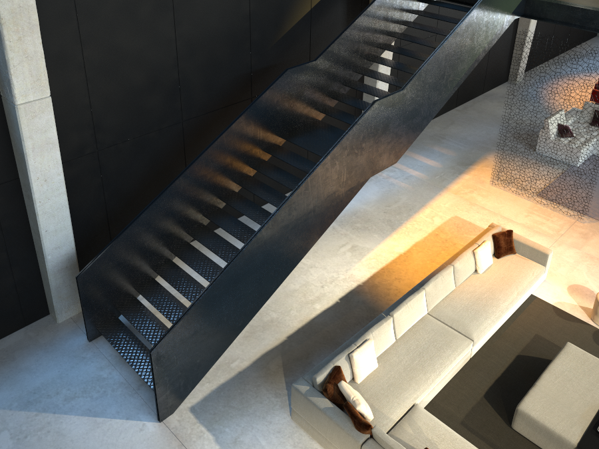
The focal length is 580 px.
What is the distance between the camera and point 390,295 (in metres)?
9.18

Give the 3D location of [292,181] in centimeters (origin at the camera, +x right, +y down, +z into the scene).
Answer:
(-11, -64, 877)

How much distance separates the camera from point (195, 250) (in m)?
8.71

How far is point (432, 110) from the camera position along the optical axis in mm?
8959

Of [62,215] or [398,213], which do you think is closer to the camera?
[62,215]

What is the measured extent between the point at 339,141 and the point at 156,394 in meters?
3.73

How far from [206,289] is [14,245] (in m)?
2.84

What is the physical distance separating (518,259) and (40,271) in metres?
7.06

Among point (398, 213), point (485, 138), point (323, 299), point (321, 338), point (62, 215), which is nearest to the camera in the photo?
point (62, 215)

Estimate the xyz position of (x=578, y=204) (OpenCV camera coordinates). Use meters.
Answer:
(5.38, -0.39, 11.31)

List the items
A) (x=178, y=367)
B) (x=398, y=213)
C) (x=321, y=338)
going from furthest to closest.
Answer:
(x=398, y=213) > (x=321, y=338) > (x=178, y=367)

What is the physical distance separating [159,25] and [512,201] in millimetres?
7424

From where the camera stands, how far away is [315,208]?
7791mm

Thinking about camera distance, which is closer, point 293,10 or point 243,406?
point 243,406

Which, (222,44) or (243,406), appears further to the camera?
(222,44)

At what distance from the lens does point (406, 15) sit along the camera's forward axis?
408 inches

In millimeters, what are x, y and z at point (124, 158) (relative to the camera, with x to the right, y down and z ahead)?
(-2530, -952, 8445)

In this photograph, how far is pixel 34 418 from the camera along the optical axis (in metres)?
7.38

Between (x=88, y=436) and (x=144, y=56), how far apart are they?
4.76 metres

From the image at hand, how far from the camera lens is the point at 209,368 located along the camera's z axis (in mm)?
7607

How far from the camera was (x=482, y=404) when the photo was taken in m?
7.59

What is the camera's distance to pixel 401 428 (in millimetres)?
6862

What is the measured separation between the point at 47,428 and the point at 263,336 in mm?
2809
